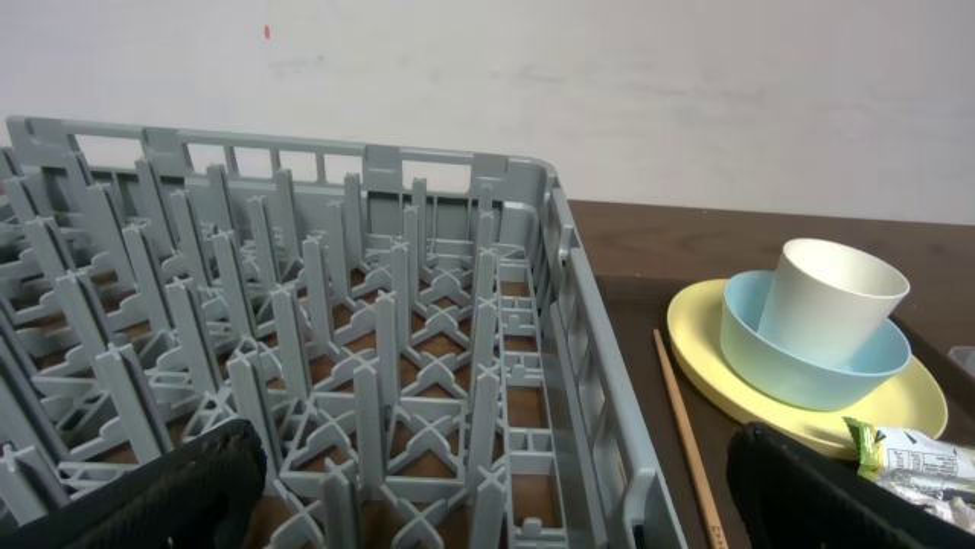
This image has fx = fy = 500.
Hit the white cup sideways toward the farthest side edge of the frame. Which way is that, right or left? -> left
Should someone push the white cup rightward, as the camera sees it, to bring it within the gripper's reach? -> no
